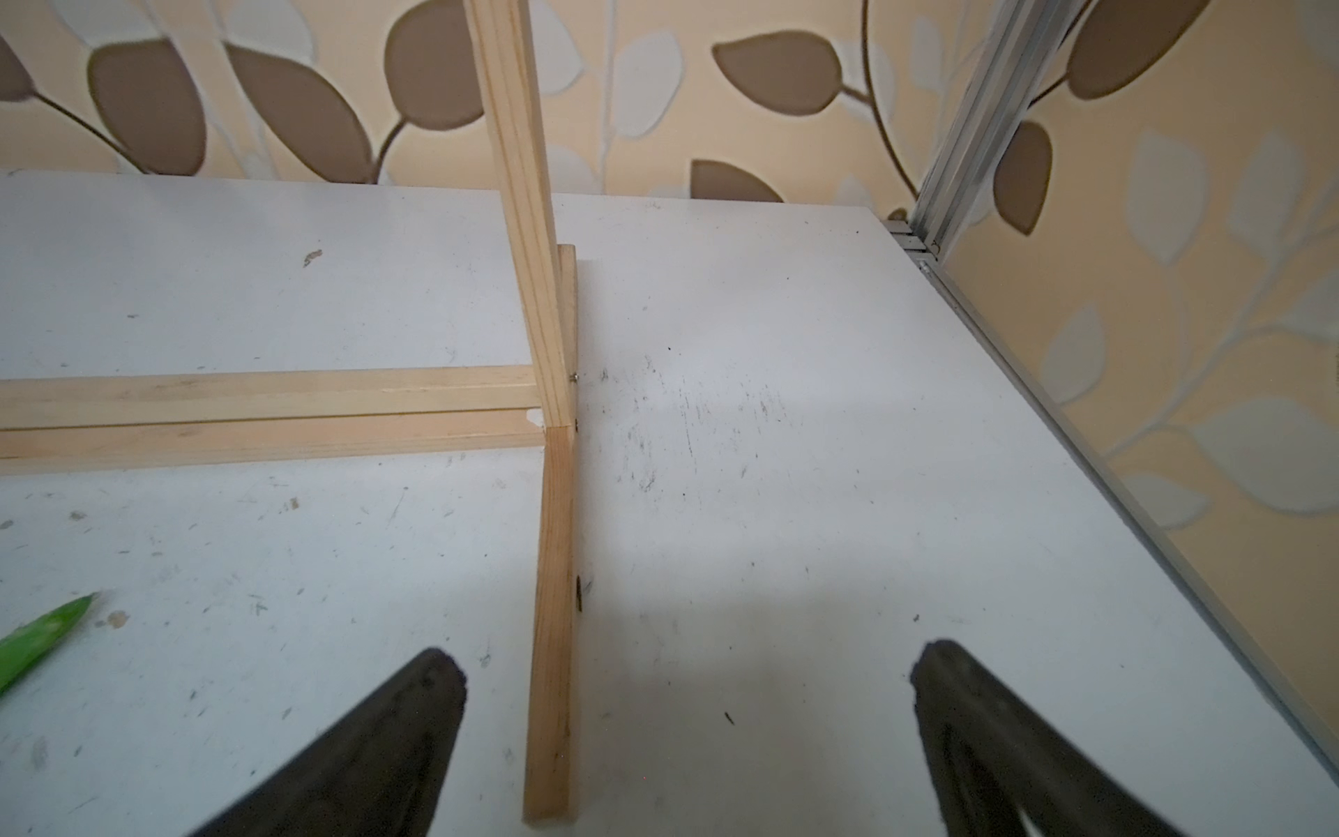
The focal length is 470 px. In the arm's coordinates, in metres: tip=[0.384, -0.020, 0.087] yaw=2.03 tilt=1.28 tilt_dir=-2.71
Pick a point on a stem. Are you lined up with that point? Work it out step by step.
Stem: at (913, 190)
Spot straight below the gripper: (661, 771)
Offset right in the picture ≈ 0.207 m
Offset up in the picture ≈ 0.396 m
Picture right, in the arm's axes = (cos(yaw), sin(yaw)) = (cos(2.03), sin(2.03)) = (-0.443, 0.896)
Picture up, in the arm's axes = (-sin(yaw), cos(yaw)) = (-0.896, -0.443)
Move = offset right × picture right + offset up × picture up = 0.207 × (-0.443, 0.896) + 0.396 × (-0.896, -0.443) = (-0.447, 0.010) m
Goal = tip + move = (0.384, -0.020) + (-0.447, 0.010) = (-0.063, -0.010) m
Distance to move = √((-0.447)² + 0.010²) = 0.447 m
Lined up (within 0.02 m)? 0.447 ≥ 0.02, so no
